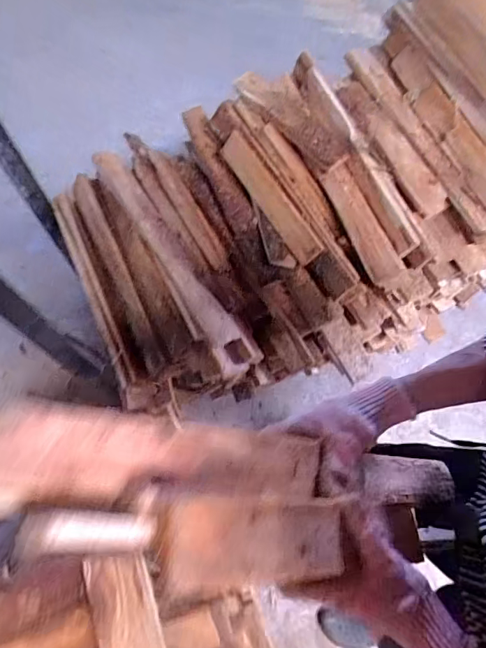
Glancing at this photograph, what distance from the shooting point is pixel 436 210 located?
832 mm

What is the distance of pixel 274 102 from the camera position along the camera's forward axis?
93.0 centimetres

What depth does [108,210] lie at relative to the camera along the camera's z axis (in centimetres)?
95.6

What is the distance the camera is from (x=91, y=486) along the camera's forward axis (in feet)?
1.03

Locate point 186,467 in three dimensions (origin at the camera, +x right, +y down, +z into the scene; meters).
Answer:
(-0.045, 0.114, 0.351)

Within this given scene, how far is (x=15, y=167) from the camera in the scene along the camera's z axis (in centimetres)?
87.4

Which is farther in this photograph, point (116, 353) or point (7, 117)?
point (7, 117)

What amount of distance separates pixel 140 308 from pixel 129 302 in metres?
0.03

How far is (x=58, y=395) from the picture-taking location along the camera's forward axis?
129.5 centimetres

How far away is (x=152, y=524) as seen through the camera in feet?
0.94

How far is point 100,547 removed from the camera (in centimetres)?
26.7

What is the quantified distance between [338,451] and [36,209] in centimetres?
90.0

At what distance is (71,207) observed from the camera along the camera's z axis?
3.321ft

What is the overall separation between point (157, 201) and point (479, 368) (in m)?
0.69

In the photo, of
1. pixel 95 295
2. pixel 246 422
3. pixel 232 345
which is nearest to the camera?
pixel 232 345

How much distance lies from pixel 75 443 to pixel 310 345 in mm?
687

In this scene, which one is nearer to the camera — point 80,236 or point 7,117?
point 80,236

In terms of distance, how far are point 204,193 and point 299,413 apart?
0.70 meters

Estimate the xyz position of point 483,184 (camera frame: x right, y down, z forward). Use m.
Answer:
(0.441, -0.255, 0.808)

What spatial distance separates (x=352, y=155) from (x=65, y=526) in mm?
792

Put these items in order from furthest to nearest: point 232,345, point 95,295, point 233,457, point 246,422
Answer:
point 246,422
point 95,295
point 232,345
point 233,457

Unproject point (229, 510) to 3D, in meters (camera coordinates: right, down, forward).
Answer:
(-0.010, 0.134, 0.316)

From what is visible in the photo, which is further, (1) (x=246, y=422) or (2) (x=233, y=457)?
(1) (x=246, y=422)
